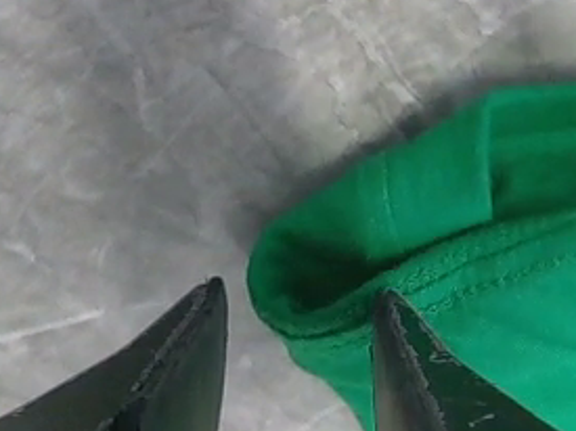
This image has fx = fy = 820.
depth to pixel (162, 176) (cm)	15.1
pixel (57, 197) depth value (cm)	14.7
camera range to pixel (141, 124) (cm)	14.4
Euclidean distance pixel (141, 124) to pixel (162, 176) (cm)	1.1
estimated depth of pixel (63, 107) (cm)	13.9
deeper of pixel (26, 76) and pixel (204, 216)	pixel (204, 216)
